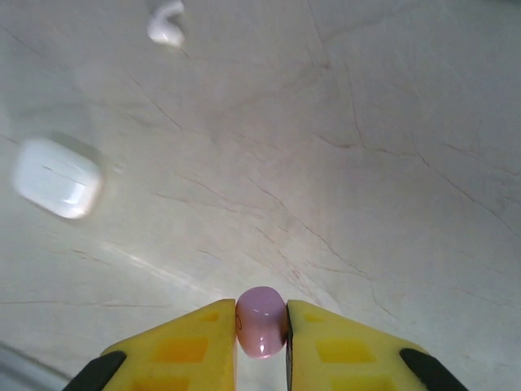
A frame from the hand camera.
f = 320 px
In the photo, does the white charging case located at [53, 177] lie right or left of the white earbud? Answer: Left.
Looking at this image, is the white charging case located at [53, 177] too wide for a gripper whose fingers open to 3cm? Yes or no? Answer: Yes.
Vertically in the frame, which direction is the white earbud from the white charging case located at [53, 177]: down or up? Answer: Up.
